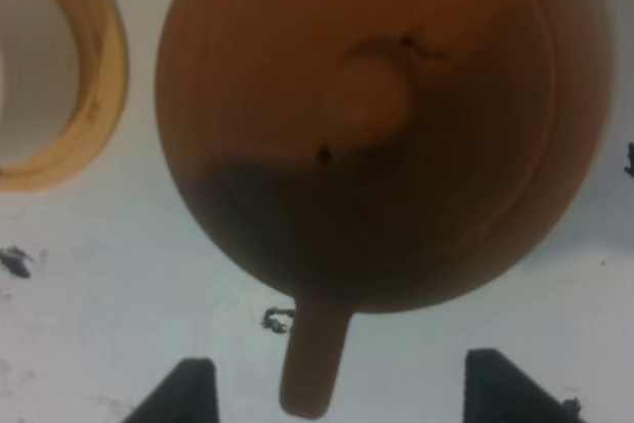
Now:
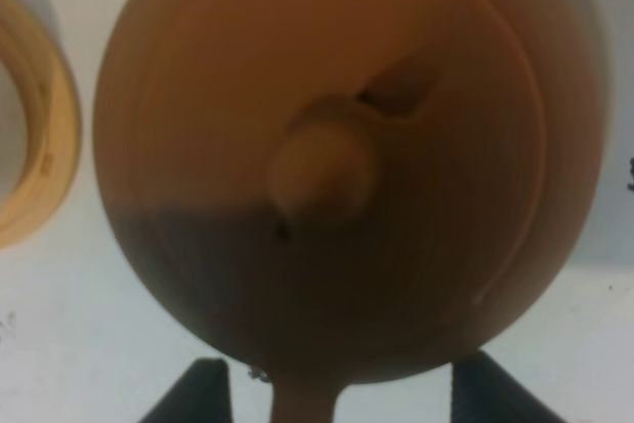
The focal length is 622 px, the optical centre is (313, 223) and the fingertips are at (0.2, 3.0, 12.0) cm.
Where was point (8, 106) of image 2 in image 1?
[66, 53]
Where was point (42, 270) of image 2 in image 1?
[77, 212]
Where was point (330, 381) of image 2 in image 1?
[345, 303]
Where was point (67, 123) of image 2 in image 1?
[116, 74]
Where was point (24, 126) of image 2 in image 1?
[77, 75]
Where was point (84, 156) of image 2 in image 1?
[130, 103]
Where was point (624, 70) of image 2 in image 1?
[628, 60]
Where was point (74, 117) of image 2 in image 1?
[123, 68]
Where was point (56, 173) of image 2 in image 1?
[101, 119]
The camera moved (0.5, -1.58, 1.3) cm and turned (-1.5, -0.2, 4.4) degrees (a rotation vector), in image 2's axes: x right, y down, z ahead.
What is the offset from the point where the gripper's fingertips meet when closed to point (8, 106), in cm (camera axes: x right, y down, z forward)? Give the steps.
Same point in image 1: (66, 53)
Lens distortion: small
Corrected for the turn = (66, 53) rotated by (1.5, 0.2, -4.4) degrees = (54, 55)
Parallax in y = 55 - 106 = -51 px
Pixels from centre = 55 - 223 = -168 px
Depth = (focal length · move down - pixels from centre · move ahead) / parallax = (622 · (-1.58) - (-168) · 1.3) / (-51) = (-982.76 - (-218.4)) / (-51) = -764.36 / (-51) = 15.0 cm
Right of the camera = (x - centre x) · depth / focal length = (8 - 313) · 15.0 / 622 = -7.4 cm
Down from the camera = (y - centre y) · depth / focal length = (106 - 223) · 15.0 / 622 = -2.8 cm
From the fingertips = (right, down, depth) - fingertips = (-7.4, -2.8, 15.0) - (0.2, 3.0, 12.0) = (-7.6, -5.8, 3.0) cm
Would closing now pinch that exact spot? no
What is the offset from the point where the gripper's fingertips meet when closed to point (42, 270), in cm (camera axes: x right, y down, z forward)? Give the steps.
Same point in image 1: (77, 212)
Lens distortion: small
Corrected for the turn = (77, 212) rotated by (1.5, 0.2, -4.4) degrees = (79, 214)
Parallax in y = 214 - 270 = -56 px
Pixels from centre = 214 - 223 = -9 px
Depth = (focal length · move down - pixels from centre · move ahead) / parallax = (622 · (-1.58) - (-9) · 1.3) / (-56) = (-982.76 - (-11.7)) / (-56) = -971.06 / (-56) = 17.3 cm
Right of the camera = (x - centre x) · depth / focal length = (42 - 313) · 17.3 / 622 = -7.5 cm
Down from the camera = (y - centre y) · depth / focal length = (270 - 223) · 17.3 / 622 = 1.3 cm
From the fingertips = (right, down, depth) - fingertips = (-7.5, 1.3, 17.3) - (0.2, 3.0, 12.0) = (-7.7, -1.7, 5.3) cm
Would closing now pinch that exact spot? no
